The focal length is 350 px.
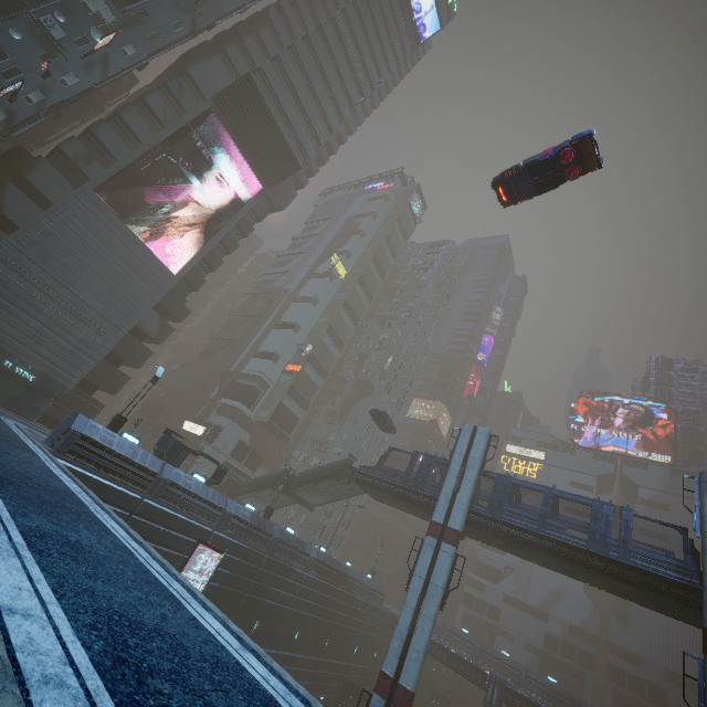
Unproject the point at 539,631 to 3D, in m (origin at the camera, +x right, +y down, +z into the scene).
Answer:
(35.81, 53.44, 68.00)

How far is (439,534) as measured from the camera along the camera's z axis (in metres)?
24.4

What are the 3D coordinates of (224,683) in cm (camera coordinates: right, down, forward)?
(-174, 446, 478)

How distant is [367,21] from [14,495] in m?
60.2

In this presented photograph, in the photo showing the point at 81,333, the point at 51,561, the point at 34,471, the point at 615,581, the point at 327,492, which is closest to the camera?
the point at 51,561

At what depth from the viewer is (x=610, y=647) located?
65625 millimetres

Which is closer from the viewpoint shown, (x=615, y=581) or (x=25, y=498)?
(x=25, y=498)

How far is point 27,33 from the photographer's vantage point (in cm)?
2427

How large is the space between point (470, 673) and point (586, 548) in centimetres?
2957

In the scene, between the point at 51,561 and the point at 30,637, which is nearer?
the point at 30,637

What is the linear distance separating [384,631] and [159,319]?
149ft

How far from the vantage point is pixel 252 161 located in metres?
37.0

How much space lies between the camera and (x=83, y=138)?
28.7 metres

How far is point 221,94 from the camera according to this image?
109ft

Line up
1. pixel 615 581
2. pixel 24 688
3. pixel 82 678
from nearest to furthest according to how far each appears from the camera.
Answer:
pixel 24 688, pixel 82 678, pixel 615 581

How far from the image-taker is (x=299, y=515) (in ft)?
185

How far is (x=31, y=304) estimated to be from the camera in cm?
2434

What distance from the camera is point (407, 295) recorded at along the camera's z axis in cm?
7944

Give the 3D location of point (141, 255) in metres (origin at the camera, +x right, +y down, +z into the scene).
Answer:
(-17.68, -8.17, 29.55)

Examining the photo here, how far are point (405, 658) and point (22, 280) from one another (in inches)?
1356

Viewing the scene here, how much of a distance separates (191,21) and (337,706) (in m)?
68.7

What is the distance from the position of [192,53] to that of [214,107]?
257 inches

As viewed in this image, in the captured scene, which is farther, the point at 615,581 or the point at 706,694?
the point at 615,581
